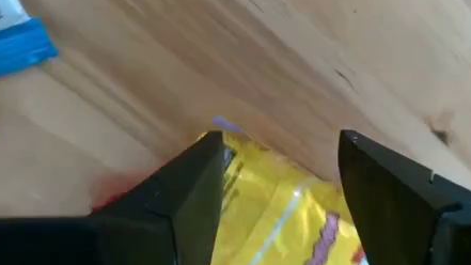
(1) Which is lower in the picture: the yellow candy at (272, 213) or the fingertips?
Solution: the yellow candy at (272, 213)
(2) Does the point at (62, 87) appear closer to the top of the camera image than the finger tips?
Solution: yes
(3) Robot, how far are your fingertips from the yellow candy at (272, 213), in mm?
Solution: 40 mm
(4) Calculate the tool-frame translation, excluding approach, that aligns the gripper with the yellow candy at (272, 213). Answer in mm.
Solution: left 3 mm, down 37 mm
